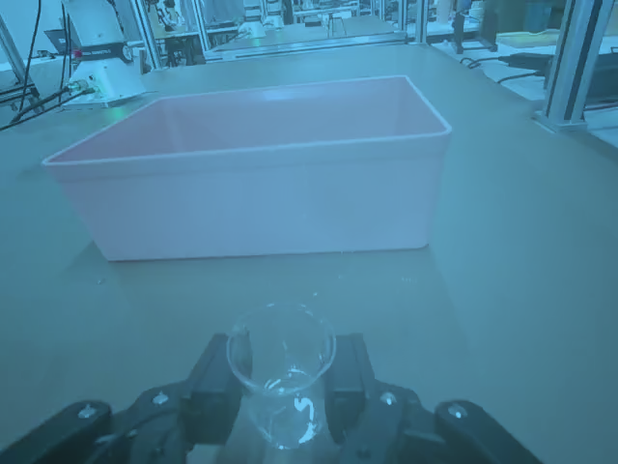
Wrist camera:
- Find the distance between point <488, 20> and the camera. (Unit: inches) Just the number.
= 56.4
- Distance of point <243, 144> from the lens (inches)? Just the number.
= 20.1
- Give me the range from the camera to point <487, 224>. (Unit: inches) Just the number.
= 13.6
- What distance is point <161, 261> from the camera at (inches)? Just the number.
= 13.6
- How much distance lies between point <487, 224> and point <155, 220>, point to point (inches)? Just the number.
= 11.7
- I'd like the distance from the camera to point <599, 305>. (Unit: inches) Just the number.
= 9.8
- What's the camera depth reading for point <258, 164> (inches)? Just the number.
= 10.9
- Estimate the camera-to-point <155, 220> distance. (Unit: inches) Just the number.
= 12.4
